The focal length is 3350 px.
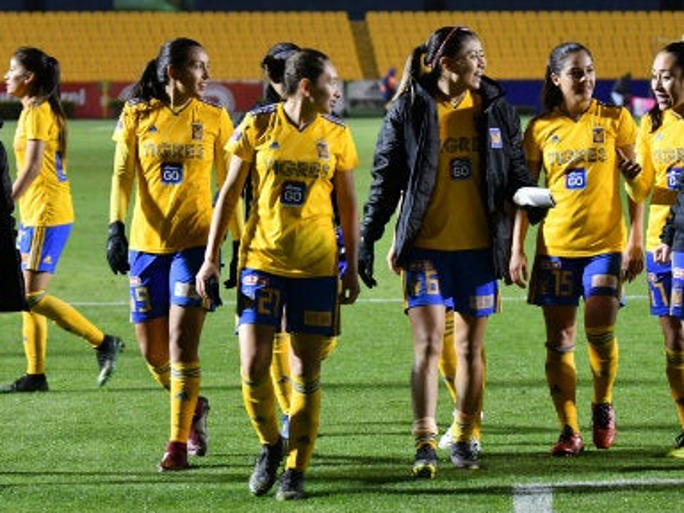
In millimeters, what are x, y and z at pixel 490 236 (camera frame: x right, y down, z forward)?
(676, -93, 15214)

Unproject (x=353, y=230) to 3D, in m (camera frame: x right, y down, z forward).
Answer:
(0.05, -0.11, 14.38)

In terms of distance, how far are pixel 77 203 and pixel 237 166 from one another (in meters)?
30.8

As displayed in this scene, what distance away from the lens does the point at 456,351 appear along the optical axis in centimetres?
1535

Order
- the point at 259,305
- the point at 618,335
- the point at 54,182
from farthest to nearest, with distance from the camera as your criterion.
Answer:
the point at 618,335 → the point at 54,182 → the point at 259,305

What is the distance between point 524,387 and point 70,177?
108ft

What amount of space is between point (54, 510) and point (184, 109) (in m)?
3.08

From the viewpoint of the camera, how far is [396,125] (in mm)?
15143

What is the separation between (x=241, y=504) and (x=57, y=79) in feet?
19.7

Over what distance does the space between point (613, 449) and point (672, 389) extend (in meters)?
0.44

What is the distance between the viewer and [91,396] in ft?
65.0

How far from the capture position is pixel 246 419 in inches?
719

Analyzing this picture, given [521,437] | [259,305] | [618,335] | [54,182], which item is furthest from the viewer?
[618,335]

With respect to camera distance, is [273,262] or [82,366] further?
[82,366]

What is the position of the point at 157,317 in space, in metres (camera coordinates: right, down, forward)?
(-0.90, 0.30, 16.31)

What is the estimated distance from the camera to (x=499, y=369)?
21.6 meters

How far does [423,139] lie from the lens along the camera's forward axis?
15.0 m

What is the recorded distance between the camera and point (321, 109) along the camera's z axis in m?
14.2

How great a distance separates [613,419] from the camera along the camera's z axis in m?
16.3

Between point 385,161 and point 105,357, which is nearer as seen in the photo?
point 385,161

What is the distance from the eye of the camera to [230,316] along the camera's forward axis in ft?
88.8

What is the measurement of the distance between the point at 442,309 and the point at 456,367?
62 cm
